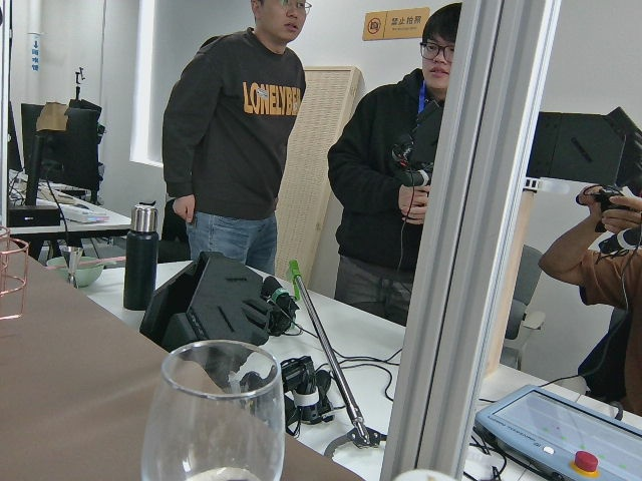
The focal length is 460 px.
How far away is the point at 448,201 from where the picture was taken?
361 mm

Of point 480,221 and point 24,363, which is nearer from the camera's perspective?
point 480,221

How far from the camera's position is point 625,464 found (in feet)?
2.24

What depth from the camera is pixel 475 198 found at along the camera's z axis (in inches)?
13.64

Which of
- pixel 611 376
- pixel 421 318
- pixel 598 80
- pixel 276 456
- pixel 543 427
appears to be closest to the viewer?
pixel 276 456

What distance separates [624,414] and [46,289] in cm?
113.1

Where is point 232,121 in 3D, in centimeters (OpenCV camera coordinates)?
(-28.6, -37.4, 147.6)

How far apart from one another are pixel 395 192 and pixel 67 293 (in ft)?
2.88

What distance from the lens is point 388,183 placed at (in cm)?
136.8

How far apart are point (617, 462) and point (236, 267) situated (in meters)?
0.71

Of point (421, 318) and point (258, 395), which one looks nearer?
point (258, 395)

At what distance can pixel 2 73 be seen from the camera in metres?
1.07

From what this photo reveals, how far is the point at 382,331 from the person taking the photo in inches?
46.68

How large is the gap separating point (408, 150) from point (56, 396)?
2.917 feet

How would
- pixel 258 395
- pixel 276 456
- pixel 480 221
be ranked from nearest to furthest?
pixel 258 395 → pixel 276 456 → pixel 480 221

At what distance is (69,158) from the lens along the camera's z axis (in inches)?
75.92

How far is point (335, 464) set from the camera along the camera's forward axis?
0.49 meters

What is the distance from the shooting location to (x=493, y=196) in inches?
13.39

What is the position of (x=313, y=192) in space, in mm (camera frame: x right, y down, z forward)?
(-52, -275, 2760)

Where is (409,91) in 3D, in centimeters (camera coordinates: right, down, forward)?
(26.4, -44.5, 140.0)

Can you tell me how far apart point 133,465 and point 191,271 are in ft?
1.77

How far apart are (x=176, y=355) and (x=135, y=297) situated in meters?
0.92

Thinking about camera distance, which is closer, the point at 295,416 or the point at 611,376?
the point at 295,416
